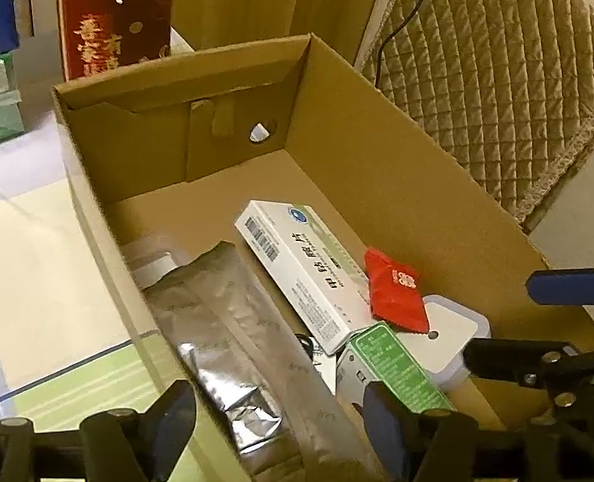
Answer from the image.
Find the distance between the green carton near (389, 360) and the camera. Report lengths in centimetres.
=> 28.3 centimetres
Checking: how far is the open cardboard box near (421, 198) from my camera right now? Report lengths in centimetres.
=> 33.7 centimetres
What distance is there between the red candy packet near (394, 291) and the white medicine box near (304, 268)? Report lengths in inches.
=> 2.5 inches
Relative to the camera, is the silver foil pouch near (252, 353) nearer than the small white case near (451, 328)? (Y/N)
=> Y
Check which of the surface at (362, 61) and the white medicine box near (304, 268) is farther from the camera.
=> the surface at (362, 61)
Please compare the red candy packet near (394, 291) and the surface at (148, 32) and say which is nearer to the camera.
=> the red candy packet near (394, 291)
